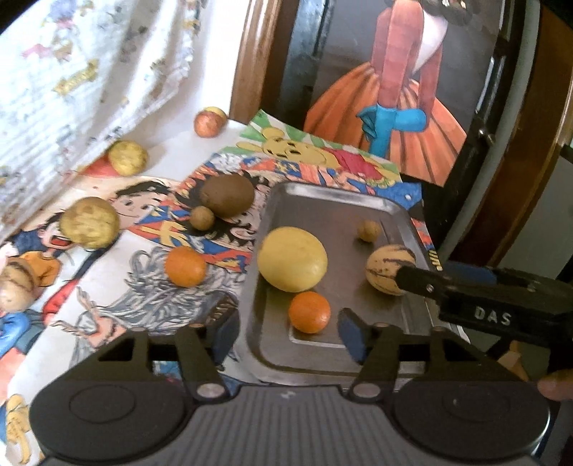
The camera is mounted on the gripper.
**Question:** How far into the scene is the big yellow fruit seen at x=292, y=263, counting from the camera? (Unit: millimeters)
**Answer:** 214mm

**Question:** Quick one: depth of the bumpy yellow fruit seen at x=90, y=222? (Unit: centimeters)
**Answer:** 19.4cm

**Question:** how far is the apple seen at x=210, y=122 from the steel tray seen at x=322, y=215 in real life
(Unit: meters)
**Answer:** 0.337m

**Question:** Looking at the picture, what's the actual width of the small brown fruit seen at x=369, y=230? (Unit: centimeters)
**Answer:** 2.7cm

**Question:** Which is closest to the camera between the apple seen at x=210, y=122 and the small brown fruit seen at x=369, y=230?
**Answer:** the small brown fruit

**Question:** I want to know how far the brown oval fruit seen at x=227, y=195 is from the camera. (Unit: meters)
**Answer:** 0.288m

